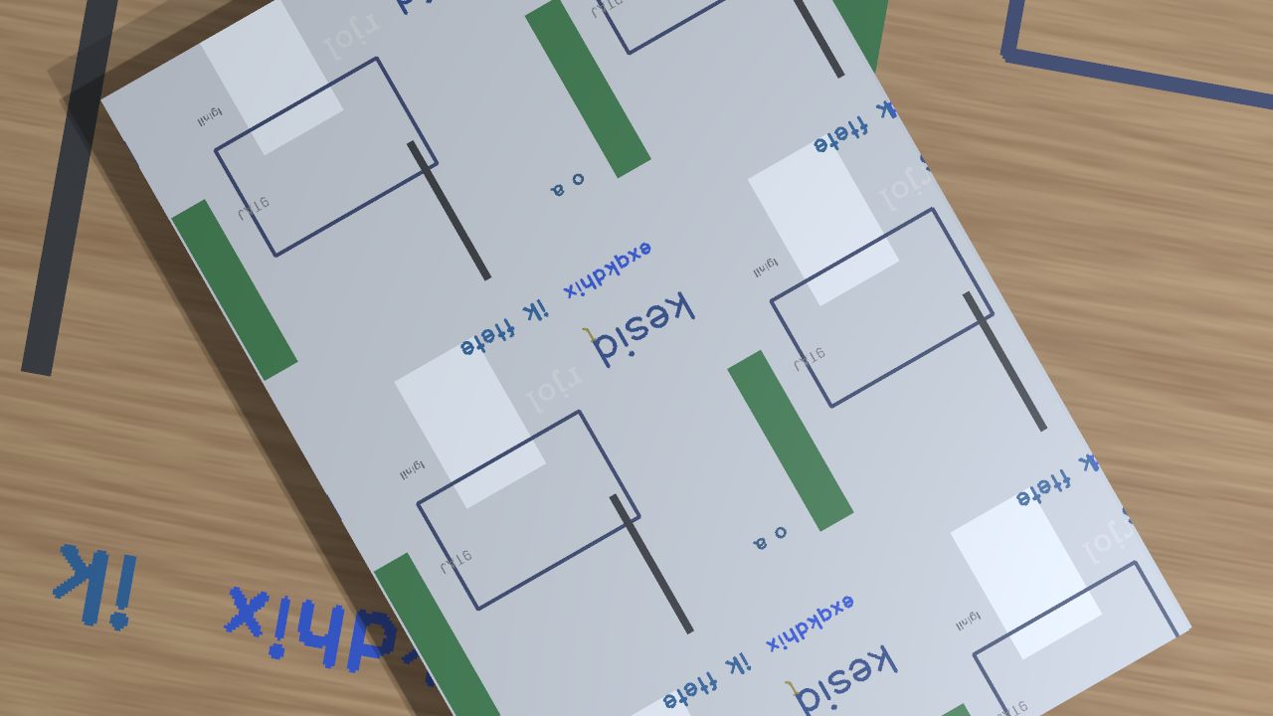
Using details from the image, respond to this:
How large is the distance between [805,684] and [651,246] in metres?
0.102

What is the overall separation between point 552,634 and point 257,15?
15.1cm

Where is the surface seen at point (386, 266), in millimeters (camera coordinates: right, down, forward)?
(-55, -20, 476)

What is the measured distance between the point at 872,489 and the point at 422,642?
105 mm

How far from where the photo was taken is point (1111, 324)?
501mm

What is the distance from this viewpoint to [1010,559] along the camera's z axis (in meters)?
0.476

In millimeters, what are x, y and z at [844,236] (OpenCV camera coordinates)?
(46, -27, 476)

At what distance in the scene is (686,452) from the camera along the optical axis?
476 millimetres

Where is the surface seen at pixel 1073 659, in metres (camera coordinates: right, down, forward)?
(0.096, 0.066, 0.476)

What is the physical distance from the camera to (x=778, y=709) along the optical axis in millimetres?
476

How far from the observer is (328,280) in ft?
1.562

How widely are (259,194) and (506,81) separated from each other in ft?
0.197

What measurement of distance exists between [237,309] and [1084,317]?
0.634ft

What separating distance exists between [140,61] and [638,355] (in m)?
0.136

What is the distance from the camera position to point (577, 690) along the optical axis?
476 millimetres

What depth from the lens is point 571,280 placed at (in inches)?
18.75

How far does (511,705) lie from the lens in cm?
47.6

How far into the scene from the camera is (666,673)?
0.476 metres
